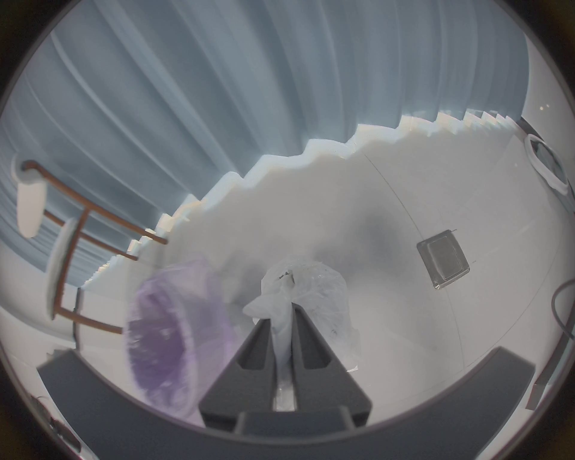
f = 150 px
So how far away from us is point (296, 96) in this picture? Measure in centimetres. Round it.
37 cm.
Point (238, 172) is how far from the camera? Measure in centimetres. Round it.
54 cm.
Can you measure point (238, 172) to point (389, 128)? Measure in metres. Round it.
0.58 m.
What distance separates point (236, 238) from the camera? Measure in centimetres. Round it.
49 cm.
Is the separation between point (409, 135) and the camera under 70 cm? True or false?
True.
